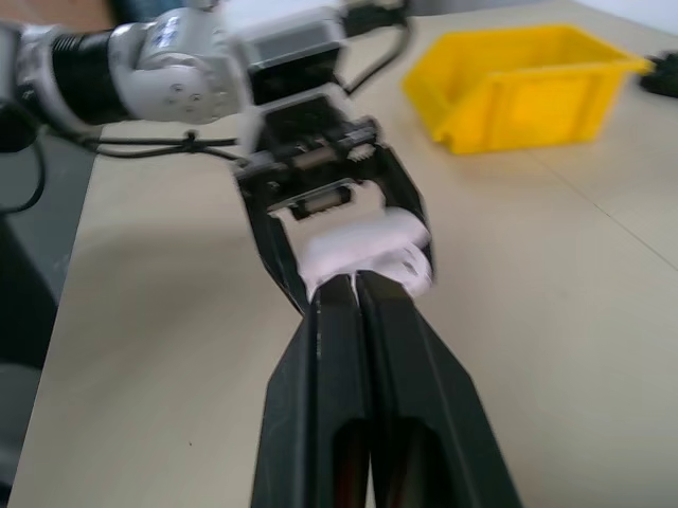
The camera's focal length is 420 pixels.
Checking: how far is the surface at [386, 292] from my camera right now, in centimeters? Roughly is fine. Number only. 8
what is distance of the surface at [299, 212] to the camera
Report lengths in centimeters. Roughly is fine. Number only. 21
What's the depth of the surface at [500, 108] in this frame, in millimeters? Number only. 362
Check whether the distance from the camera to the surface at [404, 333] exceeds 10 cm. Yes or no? no
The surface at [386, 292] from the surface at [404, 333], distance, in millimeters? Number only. 12
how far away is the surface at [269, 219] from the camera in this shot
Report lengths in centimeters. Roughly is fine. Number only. 19
